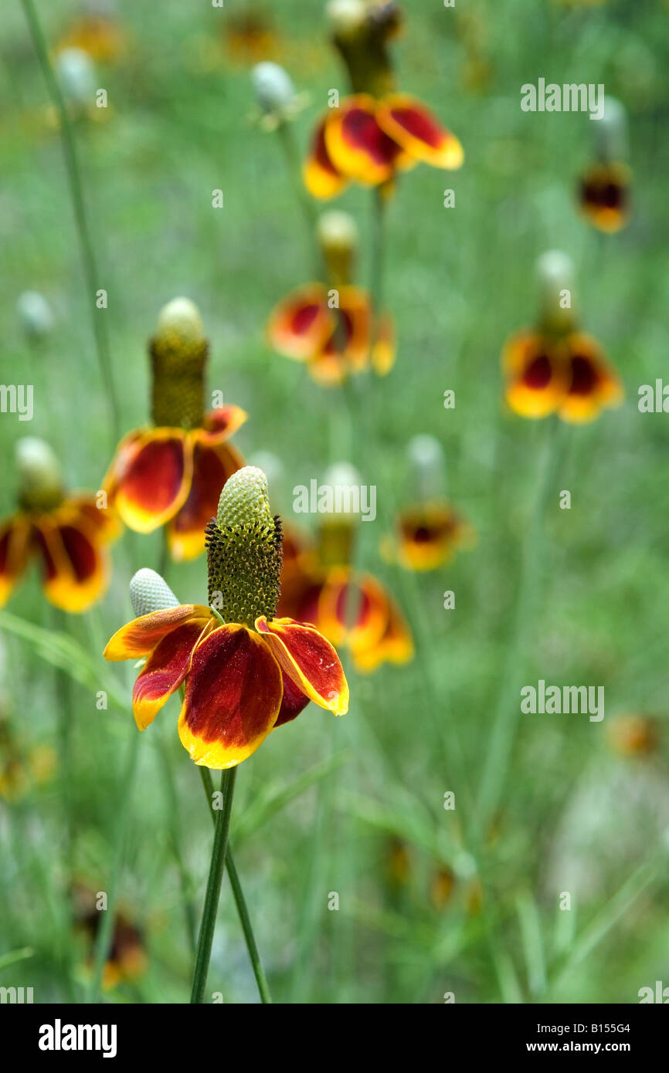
how far is it the mexican hat wildflower at (229,640) to the green seed cone at (244,550)
Options: 2.8 cm | 1.6 cm
1.6 cm
I need the actual distance from the drooping red petal at (230,698) to the curved stem at (214,885), not the on-screen one.
Options: 3.3 cm | 0.7 cm | 1.9 cm | 1.2 cm
3.3 cm
Quick check: how far is the spot at pixel (147,612) from the spot at pixel (165,462)?
Options: 8.7 cm | 16.9 cm
8.7 cm
Depth of the curved stem at (214,885) from the viewer?
Options: 25.3 cm | 14.2 cm
25.3 cm
Give the depth of the mexican hat wildflower at (229,640) relative to the camera.
Options: 14.2 cm | 27.5 cm
27.5 cm
So how far away from us is the green seed cone at (244,550) in this picture?
Options: 27.2 cm | 12.4 cm | 5.6 cm | 59.7 cm
27.2 cm
How far is the spot at pixel (249,719) to the spot at pixel (148,613)?
Options: 2.8 cm | 1.5 cm
2.8 cm
